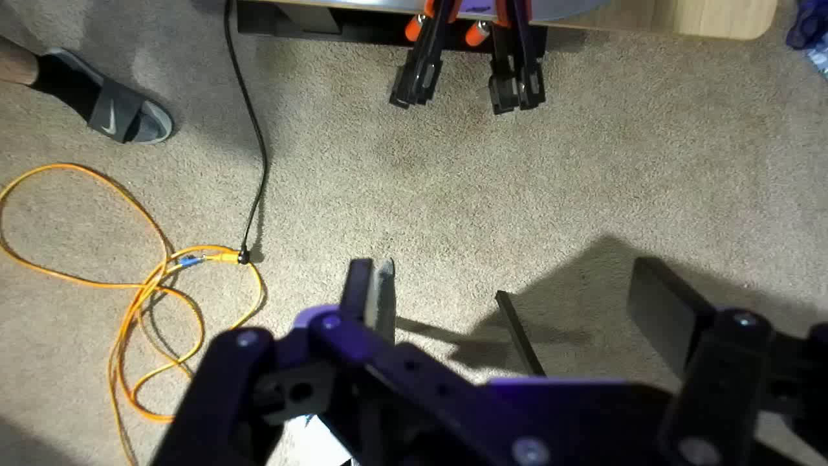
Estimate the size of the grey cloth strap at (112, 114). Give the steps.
Physical size ≈ 11.4 cm
Edge pixels: (103, 133), (126, 87)
Apparent size = √((126 - 103)² + (133 - 87)²) = 51 px
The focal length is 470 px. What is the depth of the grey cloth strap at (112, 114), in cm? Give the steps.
Depth = focal length · physical size / apparent size = 470 · 11.4 / 51 = 105.1 cm
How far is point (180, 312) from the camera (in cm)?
124.7
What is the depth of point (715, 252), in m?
1.342
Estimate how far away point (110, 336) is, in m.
1.251
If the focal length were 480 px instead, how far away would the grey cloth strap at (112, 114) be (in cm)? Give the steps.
Depth = focal length · physical size / apparent size = 480 · 11.4 / 51 = 107.3 cm
